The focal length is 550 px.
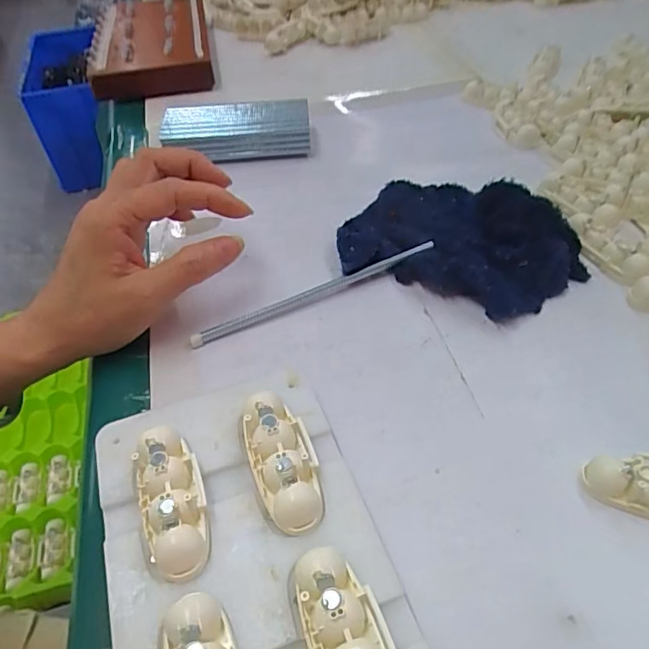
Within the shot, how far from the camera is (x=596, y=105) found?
451mm

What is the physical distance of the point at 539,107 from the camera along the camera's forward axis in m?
0.461

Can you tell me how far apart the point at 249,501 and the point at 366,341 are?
0.114 meters

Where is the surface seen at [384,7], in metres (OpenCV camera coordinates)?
(0.074, -0.389, 0.673)

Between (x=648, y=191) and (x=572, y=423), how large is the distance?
0.201 meters

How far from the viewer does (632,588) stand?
0.209 meters

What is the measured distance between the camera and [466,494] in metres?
0.238

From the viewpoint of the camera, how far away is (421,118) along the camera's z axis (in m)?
0.480

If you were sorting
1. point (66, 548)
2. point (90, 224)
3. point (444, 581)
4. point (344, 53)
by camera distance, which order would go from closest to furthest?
1. point (444, 581)
2. point (90, 224)
3. point (66, 548)
4. point (344, 53)

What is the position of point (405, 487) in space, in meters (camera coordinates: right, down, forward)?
(0.036, 0.072, 0.241)

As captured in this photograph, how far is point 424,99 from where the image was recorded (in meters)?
0.508

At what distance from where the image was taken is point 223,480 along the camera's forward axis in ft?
0.757

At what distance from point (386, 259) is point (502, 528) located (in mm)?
169

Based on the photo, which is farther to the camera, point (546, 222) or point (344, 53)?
point (344, 53)

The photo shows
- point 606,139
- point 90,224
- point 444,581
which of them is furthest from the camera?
point 606,139

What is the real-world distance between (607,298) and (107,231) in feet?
0.912

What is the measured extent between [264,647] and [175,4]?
0.678 meters

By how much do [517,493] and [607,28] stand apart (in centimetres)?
64.3

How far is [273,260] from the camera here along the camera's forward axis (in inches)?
13.95

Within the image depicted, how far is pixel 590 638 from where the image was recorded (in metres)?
0.197

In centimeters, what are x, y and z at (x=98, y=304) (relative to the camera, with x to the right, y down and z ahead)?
(-11.4, -1.0, 27.7)

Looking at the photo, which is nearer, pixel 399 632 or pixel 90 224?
pixel 399 632

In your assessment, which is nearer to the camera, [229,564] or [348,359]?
[229,564]
